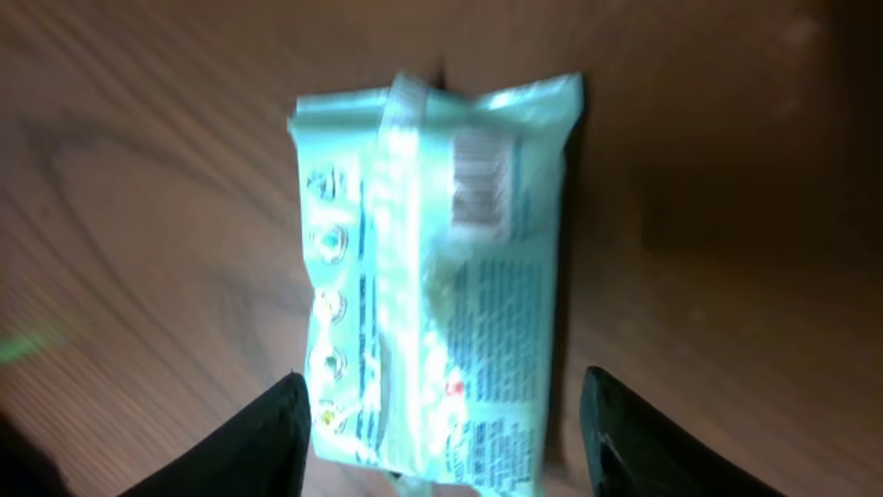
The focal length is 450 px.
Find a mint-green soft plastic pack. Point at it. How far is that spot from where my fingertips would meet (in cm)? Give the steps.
Where the fingertips would meet: pixel (436, 411), depth ≈ 9.5 cm
Mint-green soft plastic pack: pixel (431, 166), depth ≈ 12.2 cm
Forward = object depth - fingertip depth = 12.2 - 9.5 = 2.7 cm
Right of the fingertips ≈ -0.1 cm
Down from the fingertips ≈ -5.7 cm
Total distance = sqrt(forward^2 + right^2 + down^2) = sqrt(2.7^2 + (-0.1)^2 + (-5.7)^2) = 6.3 cm
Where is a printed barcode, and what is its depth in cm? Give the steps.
Location: (483, 149)
Edges: (481, 235), (483, 131)
Size in pixels = sqrt((483 - 481)^2 + (235 - 131)^2) = 104 px
Actual size ≈ 2.8 cm
Depth = focal length * actual size / size in pixels = 450 * 2.8 / 104 = 12.1 cm
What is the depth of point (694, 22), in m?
0.11
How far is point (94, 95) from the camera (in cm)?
17.6
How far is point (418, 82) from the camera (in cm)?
13.7
